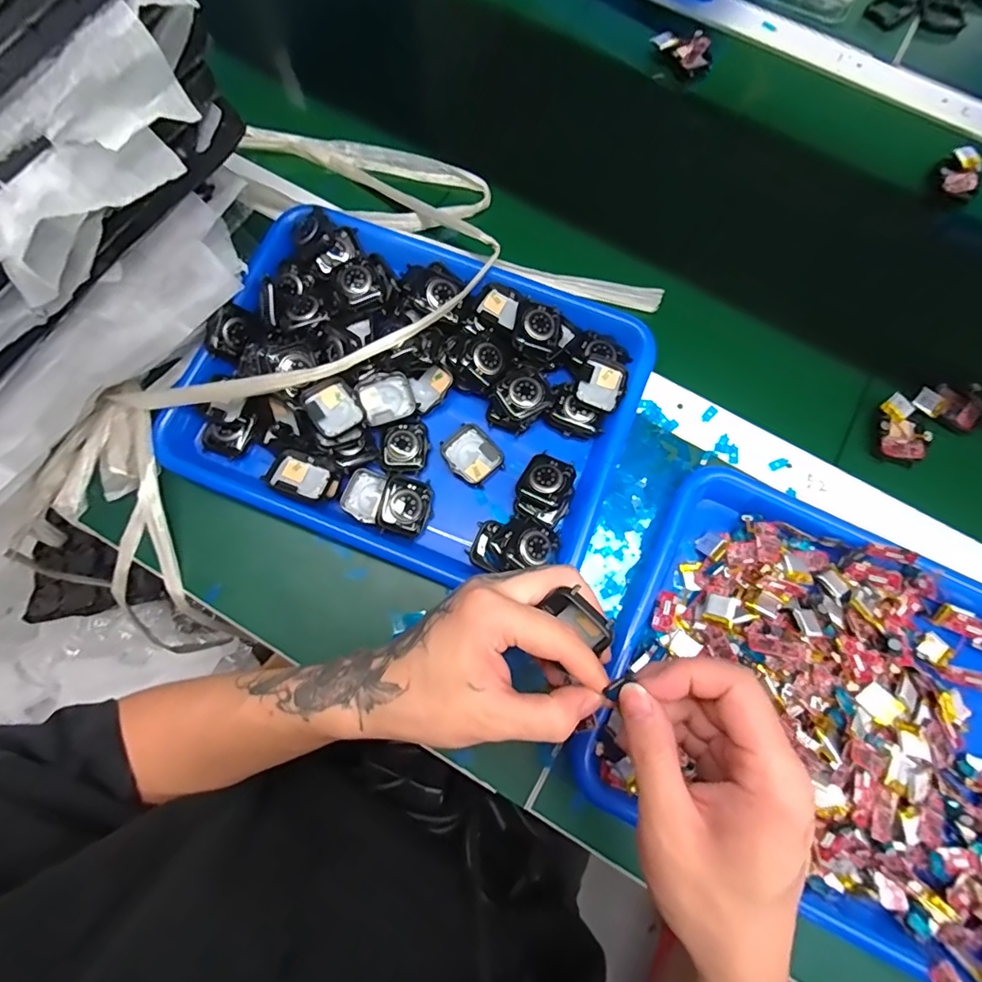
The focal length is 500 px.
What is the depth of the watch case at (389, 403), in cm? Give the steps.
Edge pixels: (361, 406), (411, 388)
True size ≈ 4.3 cm
Size in the image = √((411 − 361)² + (406 − 388)²) = 53 px
Depth = focal length × true size ÷ size in the image = 500 × 4.3 ÷ 53 = 40.6 cm
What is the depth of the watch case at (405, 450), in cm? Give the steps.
Edge pixels: (405, 422), (405, 472)
True size ≈ 3.9 cm
Size in the image = 472 − 422 = 50 px
Depth = focal length × true size ÷ size in the image = 500 × 3.9 ÷ 50 = 39.0 cm
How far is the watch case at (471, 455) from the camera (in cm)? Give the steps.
Edge pixels: (453, 434), (490, 476)
True size ≈ 4.4 cm
Size in the image = √((490 − 453)² + (476 − 434)²) = 56 px
Depth = focal length × true size ÷ size in the image = 500 × 4.4 ÷ 56 = 39.3 cm
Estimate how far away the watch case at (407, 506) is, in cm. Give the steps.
Edge pixels: (413, 478), (398, 533)
True size ≈ 4.3 cm
Size in the image = √((413 − 398)² + (533 − 478)²) = 57 px
Depth = focal length × true size ÷ size in the image = 500 × 4.3 ÷ 57 = 37.7 cm
